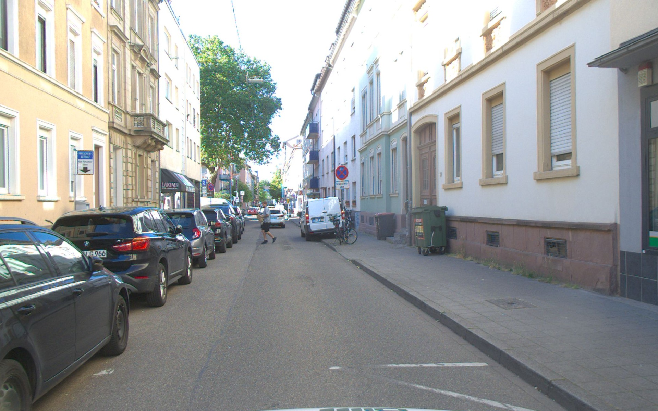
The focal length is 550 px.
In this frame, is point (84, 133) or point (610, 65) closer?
point (610, 65)

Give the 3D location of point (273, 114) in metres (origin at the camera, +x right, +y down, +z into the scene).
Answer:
(-7.75, -10.69, 70.53)

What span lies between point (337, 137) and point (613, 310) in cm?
3630

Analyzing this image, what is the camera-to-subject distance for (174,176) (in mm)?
32333

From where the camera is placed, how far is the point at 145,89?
28.1m

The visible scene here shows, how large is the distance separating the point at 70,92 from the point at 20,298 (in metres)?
15.9

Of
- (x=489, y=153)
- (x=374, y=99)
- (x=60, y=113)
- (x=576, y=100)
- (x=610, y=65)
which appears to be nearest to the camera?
(x=610, y=65)

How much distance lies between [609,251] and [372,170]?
763 inches

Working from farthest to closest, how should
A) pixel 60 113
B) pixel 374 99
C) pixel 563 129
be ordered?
pixel 374 99, pixel 60 113, pixel 563 129

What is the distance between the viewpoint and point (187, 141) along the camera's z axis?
43.2 meters

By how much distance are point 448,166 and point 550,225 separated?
619 centimetres

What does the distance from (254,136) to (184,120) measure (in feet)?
81.9

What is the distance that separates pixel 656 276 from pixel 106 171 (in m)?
19.5

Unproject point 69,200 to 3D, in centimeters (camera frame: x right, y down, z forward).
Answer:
(-846, -6, 1766)

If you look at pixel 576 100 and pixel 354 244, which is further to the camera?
pixel 354 244

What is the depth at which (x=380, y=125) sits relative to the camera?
2521cm

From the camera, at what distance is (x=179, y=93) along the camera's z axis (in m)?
39.0

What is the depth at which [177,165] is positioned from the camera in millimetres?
37580

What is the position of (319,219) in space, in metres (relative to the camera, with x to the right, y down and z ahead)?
(-0.67, 0.73, 25.50)

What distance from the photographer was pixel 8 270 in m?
3.67

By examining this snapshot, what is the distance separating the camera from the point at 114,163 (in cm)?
2409

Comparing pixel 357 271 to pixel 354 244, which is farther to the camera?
pixel 354 244

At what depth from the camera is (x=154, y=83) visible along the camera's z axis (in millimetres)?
30607
